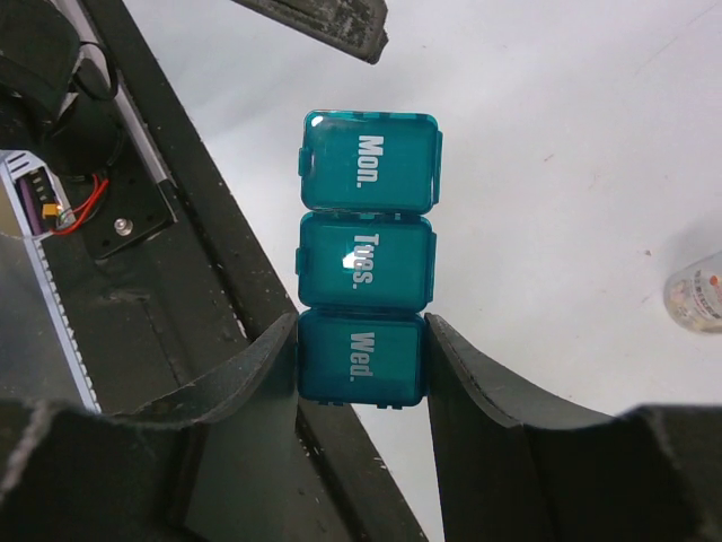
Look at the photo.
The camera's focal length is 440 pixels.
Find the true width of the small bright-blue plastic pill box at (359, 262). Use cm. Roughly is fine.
Close to 4 centimeters.
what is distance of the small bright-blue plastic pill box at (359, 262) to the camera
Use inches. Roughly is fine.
Its depth is about 5 inches.
